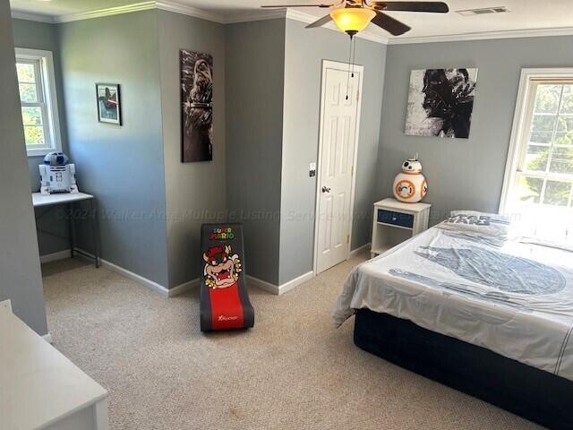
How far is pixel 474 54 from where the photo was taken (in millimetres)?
4207

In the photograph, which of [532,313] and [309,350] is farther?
[309,350]

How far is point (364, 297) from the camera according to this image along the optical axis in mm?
2975

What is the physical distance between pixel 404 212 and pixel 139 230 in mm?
2750

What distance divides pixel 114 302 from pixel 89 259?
1170mm

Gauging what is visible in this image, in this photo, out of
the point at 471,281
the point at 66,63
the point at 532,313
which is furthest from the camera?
the point at 66,63

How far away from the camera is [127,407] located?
2.46 meters

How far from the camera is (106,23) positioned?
12.3 ft

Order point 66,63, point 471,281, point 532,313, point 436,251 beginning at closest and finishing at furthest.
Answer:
1. point 532,313
2. point 471,281
3. point 436,251
4. point 66,63

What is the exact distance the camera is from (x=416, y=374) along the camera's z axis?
284 cm

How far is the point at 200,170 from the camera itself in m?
3.90

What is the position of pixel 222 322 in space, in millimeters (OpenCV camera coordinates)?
(-492, 823, 3203)

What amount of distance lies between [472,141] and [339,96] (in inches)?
58.9

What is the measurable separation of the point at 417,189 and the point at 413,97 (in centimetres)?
103

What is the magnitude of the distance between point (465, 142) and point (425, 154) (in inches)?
17.3

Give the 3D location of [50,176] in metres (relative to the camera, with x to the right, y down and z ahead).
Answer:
(-2.40, -0.40, 4.23)

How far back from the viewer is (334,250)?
4.62 m

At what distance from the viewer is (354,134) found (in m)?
4.52

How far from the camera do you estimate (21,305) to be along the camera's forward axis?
9.29ft

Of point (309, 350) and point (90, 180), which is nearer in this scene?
point (309, 350)

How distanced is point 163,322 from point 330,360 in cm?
141

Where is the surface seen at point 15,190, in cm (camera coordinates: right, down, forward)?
(-174, -16, 268)
